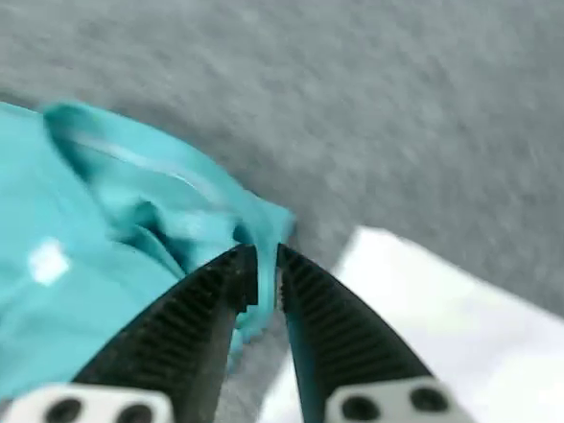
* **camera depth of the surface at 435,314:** 215 mm
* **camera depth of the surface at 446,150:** 216 mm
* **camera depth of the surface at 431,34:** 204 mm
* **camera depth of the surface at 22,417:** 73 mm
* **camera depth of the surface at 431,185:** 219 mm
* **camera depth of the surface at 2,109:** 186 mm
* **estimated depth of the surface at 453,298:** 215 mm
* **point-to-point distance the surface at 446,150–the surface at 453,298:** 73 mm
